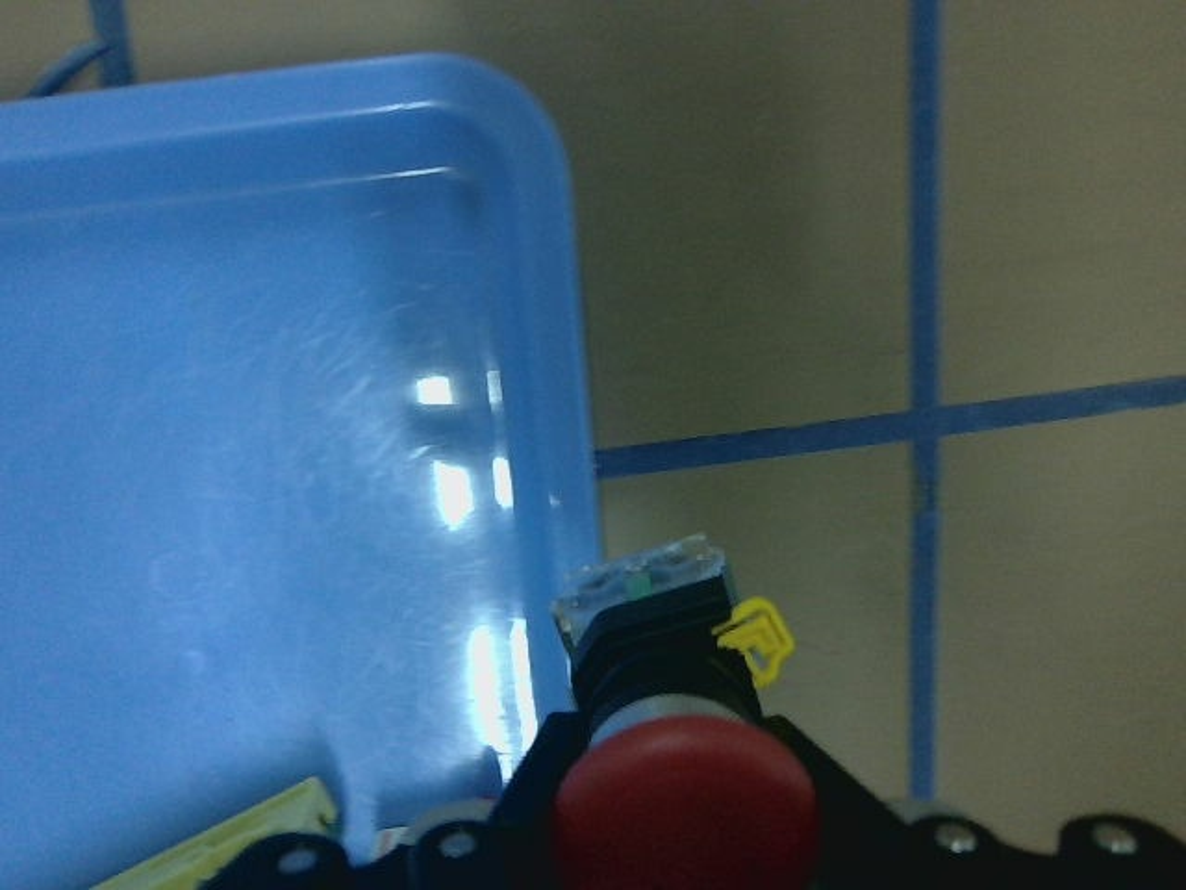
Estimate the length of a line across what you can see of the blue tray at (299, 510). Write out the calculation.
Actual size ≈ 21.2 cm
Edges: (253, 75), (305, 775)
Size in pixels = √((305 - 253)² + (775 - 75)²) = 702 px
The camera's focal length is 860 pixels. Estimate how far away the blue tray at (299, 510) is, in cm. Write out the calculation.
Distance = focal length · actual size / size in pixels = 860 · 21.2 / 702 = 26.0 cm
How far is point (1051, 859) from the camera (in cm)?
10.4
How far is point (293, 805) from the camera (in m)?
0.274
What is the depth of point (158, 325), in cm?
25.1
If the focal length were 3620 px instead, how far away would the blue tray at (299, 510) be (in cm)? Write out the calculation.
Distance = focal length · actual size / size in pixels = 3620 · 21.2 / 702 = 109.3 cm
